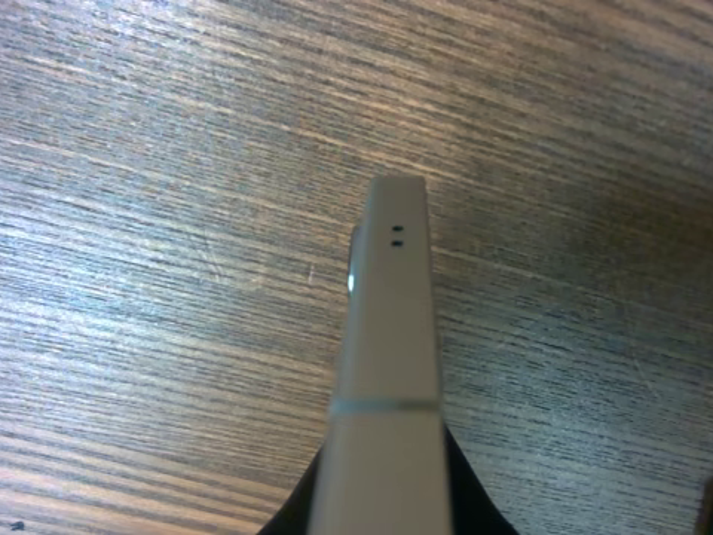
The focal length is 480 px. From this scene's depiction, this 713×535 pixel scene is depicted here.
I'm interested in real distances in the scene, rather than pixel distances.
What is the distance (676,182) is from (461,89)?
4.6 centimetres

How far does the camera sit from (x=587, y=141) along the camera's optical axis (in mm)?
87

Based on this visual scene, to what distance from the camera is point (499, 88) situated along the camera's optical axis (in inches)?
3.32

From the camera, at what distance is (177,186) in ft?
0.31

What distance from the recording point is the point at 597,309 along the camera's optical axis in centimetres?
10.0

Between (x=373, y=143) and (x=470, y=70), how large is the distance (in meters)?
0.02

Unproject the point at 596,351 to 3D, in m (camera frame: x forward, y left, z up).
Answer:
(0.104, -0.054, -0.019)

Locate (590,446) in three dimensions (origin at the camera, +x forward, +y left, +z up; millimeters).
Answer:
(115, -59, -45)

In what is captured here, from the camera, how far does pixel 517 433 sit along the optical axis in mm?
115

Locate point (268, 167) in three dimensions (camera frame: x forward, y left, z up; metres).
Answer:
(0.092, 0.016, 0.019)

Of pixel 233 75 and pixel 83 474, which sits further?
pixel 83 474

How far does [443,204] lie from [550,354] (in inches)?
1.71

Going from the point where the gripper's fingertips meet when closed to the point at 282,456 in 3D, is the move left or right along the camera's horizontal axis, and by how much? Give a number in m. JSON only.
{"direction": "left", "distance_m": 0.025}

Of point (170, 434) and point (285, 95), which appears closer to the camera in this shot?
point (285, 95)

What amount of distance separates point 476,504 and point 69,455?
0.357 feet

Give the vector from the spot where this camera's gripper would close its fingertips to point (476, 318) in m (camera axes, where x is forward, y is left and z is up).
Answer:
(0.008, -0.019, 0.023)

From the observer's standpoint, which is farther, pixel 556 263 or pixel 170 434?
pixel 170 434

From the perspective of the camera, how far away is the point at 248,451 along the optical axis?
0.397 ft

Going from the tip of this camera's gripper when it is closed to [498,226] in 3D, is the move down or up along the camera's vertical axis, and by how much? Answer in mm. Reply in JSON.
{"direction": "up", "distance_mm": 42}

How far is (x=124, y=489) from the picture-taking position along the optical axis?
0.13 m

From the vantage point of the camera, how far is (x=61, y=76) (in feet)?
0.29

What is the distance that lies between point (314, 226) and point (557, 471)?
0.09 meters

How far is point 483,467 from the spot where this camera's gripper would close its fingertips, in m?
0.04

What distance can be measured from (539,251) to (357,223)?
0.04 metres

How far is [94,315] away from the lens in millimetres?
108
